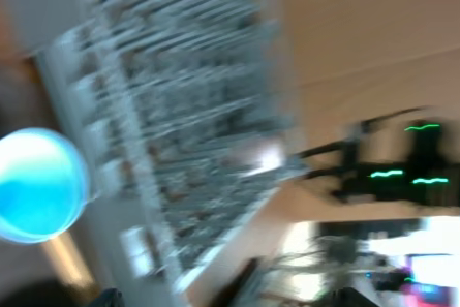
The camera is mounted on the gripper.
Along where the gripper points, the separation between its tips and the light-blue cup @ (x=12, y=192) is 6.7 in.
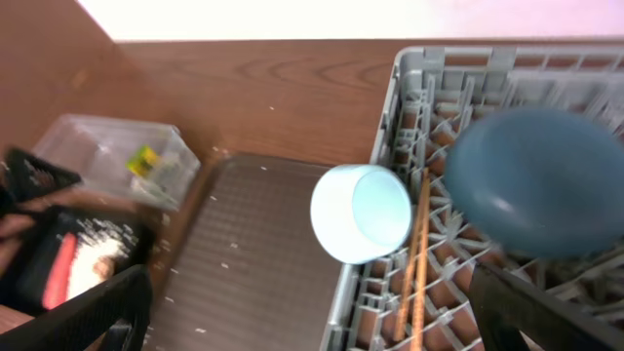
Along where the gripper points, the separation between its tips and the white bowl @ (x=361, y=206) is 8.4 in.
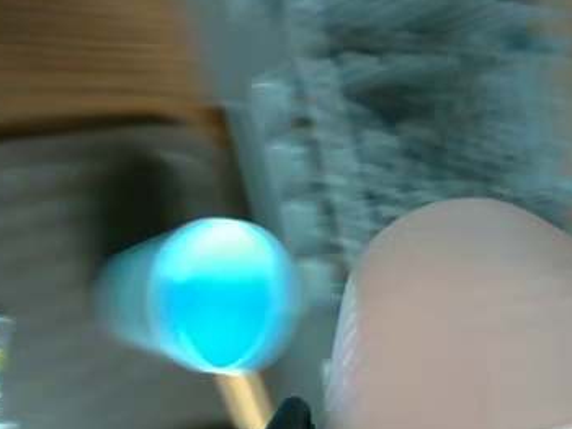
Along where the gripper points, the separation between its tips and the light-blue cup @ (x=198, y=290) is 7.2 in.
